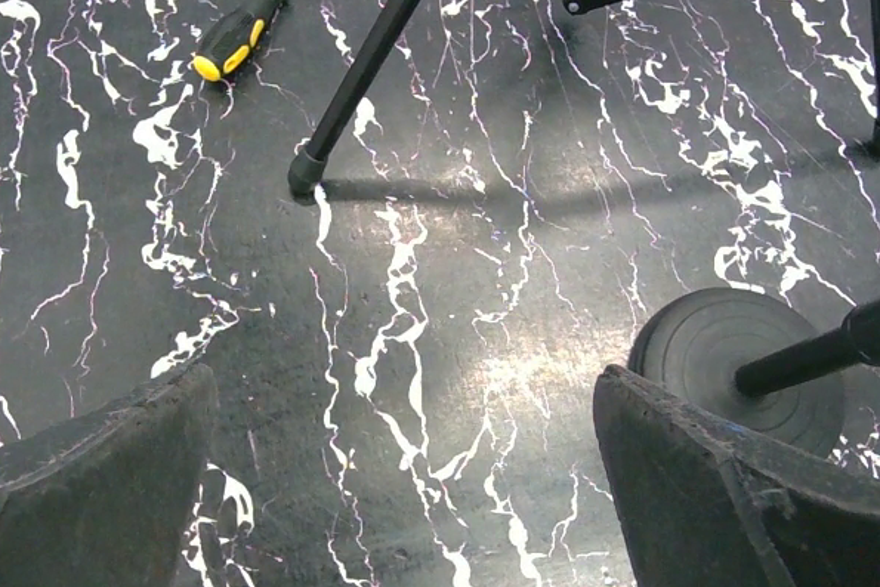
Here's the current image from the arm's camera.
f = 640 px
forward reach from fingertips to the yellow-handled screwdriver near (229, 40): 28 cm
